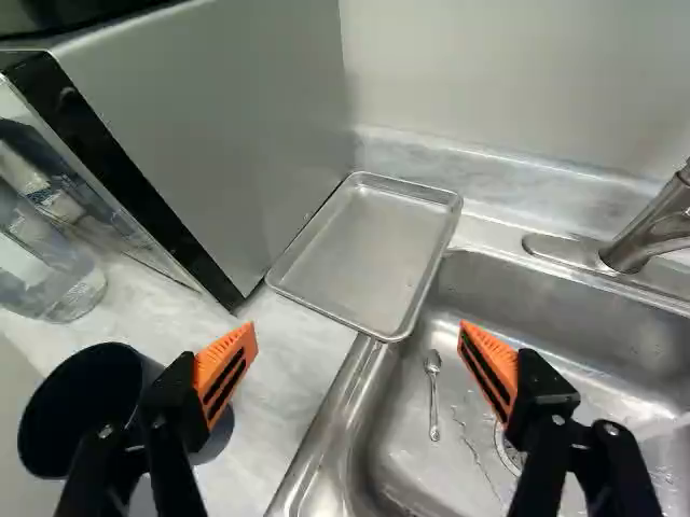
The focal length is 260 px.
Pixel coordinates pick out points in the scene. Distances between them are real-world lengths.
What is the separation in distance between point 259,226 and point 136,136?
0.17 meters

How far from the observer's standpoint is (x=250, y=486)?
0.28m

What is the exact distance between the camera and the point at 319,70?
353 millimetres

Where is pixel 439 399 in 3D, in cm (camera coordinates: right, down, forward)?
(16.2, 25.1, 49.7)

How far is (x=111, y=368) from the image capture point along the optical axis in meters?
0.21

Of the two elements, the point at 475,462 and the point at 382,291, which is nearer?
the point at 382,291

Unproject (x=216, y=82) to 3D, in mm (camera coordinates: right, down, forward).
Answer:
(-129, -174, 235)

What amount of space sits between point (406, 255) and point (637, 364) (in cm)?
44.5

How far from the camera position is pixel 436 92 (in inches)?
16.74

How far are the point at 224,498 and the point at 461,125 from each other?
2.037 feet

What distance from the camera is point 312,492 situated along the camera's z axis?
0.27 meters

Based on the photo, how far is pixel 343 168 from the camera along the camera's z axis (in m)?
0.51

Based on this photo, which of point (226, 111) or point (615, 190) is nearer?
point (226, 111)

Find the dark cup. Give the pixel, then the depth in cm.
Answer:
[76, 415], 20.0 cm

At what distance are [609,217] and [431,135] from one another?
1.084ft

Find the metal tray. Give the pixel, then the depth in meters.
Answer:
(376, 253), 0.448 meters

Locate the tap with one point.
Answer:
(659, 222)

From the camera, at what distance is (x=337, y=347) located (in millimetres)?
359

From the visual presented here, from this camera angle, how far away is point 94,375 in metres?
0.21

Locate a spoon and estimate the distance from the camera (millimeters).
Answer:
(433, 361), 529 millimeters

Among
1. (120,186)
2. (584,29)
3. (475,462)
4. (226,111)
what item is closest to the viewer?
(120,186)
